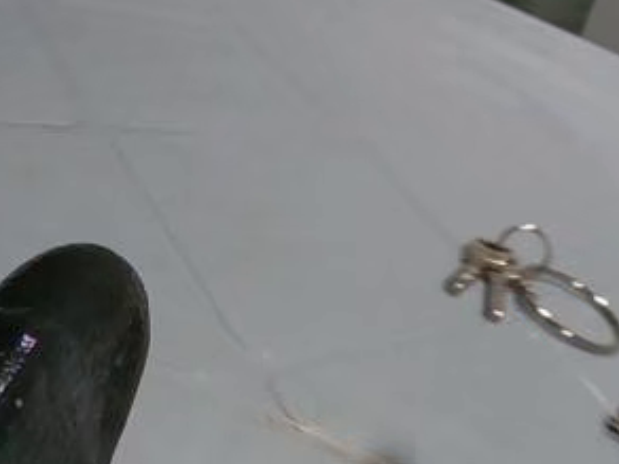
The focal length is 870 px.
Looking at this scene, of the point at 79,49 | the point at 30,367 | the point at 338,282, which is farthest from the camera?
the point at 79,49

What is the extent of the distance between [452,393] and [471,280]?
6.6 centimetres

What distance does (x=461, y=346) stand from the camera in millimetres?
244

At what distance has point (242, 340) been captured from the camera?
0.673 feet

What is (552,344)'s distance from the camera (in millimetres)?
266

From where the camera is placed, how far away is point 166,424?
0.170 m

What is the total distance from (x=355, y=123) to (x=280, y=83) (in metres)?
0.038

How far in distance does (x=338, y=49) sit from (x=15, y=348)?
412 mm

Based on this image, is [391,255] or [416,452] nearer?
[416,452]

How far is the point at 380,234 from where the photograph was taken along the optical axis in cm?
28.5

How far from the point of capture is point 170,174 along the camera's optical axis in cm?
26.3

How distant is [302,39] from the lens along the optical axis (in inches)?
18.01

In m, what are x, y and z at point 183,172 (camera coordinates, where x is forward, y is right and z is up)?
(0.268, -0.038, 0.018)

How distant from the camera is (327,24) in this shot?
0.505 meters

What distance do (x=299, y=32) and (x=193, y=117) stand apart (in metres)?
0.177

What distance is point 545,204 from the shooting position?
0.379 metres

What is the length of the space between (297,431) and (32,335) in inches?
4.58

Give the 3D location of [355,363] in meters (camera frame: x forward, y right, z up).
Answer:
(0.216, 0.012, -0.033)

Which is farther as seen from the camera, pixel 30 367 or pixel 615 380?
pixel 615 380

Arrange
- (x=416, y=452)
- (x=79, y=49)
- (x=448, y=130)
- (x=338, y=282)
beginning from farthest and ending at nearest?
(x=448, y=130) → (x=79, y=49) → (x=338, y=282) → (x=416, y=452)

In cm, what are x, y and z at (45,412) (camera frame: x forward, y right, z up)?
(7.4, -2.2, -1.5)

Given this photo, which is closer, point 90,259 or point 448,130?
point 90,259

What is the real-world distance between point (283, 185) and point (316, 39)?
0.202m
